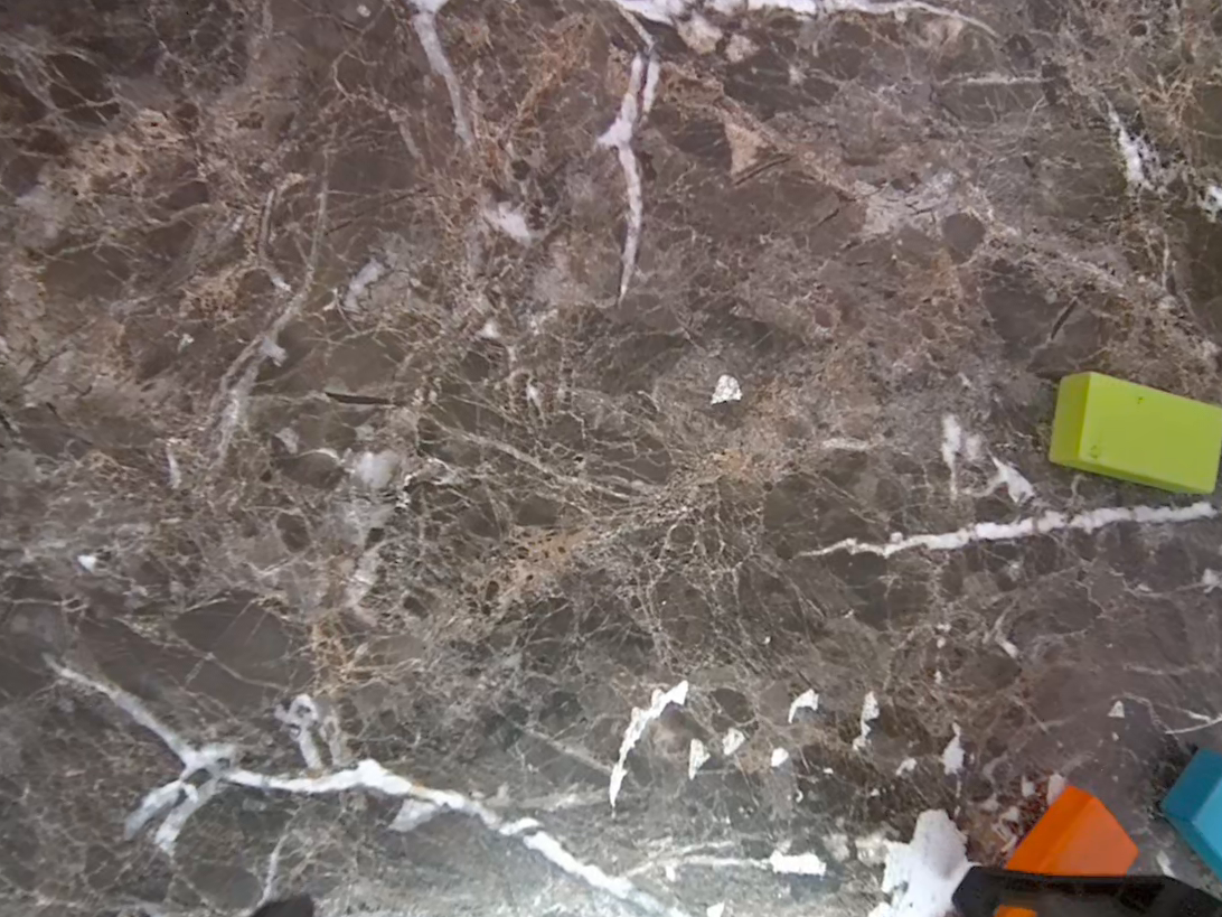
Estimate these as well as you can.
Need the lime green block at [1138, 434]'s length.
Answer: 2.5 in
Check whether the lime green block at [1138, 434] measures more than 2 in from side to side. Write 1 for yes and 0 for no.
Answer: 0
In this picture, how far from the camera is the lime green block at [1138, 434]?
Answer: 10.5 in
How long would a straight line from the orange block at [1079, 841] to the teal blue block at [1221, 813] be?
Answer: 2.5 in
